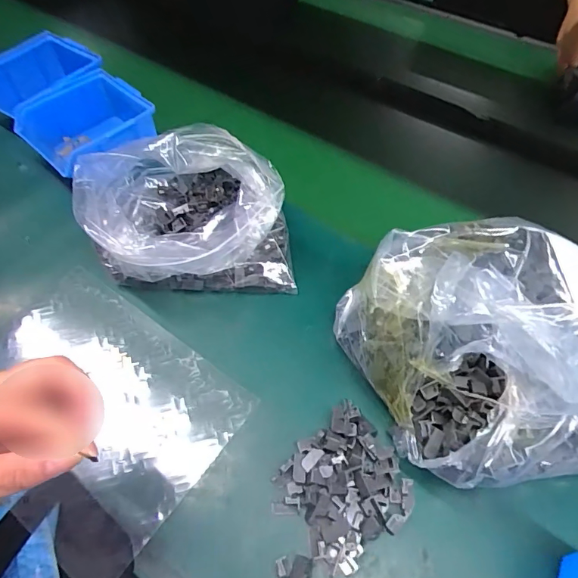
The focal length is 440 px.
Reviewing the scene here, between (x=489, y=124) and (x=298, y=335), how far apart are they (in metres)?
0.459

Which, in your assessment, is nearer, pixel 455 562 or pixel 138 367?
pixel 455 562

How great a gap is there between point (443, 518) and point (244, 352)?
0.695 feet

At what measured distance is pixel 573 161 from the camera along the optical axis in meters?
0.592

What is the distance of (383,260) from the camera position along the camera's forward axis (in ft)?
1.162

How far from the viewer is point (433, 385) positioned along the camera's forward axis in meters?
0.334

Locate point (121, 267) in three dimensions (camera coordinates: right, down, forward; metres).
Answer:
(-0.163, -0.021, 0.425)

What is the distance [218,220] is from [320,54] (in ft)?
1.985

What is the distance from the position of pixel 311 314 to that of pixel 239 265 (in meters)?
0.087

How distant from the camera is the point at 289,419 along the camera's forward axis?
365 millimetres

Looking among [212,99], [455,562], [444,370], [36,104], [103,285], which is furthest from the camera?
[212,99]

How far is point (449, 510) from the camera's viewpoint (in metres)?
0.334

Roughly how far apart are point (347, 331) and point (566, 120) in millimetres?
601

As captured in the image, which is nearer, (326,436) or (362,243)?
(326,436)

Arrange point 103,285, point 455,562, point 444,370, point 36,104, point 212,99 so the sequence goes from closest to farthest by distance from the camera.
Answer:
point 444,370 < point 455,562 < point 103,285 < point 36,104 < point 212,99

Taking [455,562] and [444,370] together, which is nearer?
[444,370]

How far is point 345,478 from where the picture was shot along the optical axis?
326mm

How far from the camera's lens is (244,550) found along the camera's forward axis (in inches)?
12.40

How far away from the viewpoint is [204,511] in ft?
1.078

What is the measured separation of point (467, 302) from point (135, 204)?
33.0 centimetres

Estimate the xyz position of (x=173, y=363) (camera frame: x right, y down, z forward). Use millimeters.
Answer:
(-107, 69, 405)

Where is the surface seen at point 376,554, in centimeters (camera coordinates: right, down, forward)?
(6.3, 19.1, 31.3)

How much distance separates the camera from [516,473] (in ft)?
0.948
